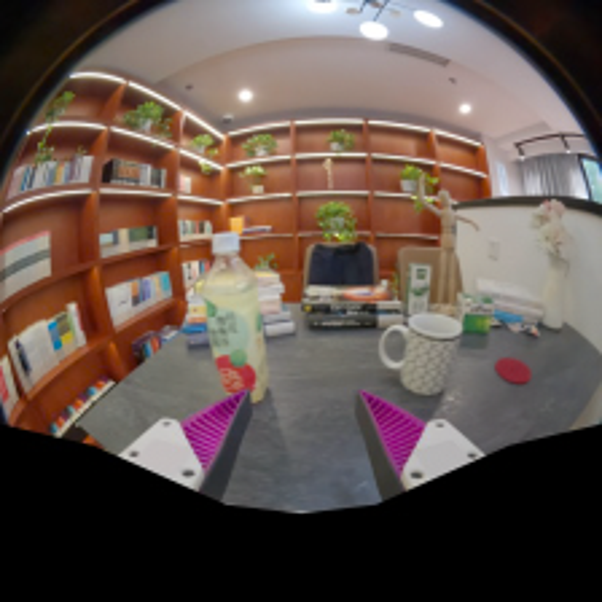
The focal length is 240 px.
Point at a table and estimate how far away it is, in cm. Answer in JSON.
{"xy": [310, 404], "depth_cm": 28.0}
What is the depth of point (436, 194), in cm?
207.6
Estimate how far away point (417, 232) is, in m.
2.35
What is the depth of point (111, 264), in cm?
124.4
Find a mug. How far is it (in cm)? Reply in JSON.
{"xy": [423, 353], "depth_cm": 25.9}
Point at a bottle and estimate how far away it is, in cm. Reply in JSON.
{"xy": [235, 323], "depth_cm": 24.6}
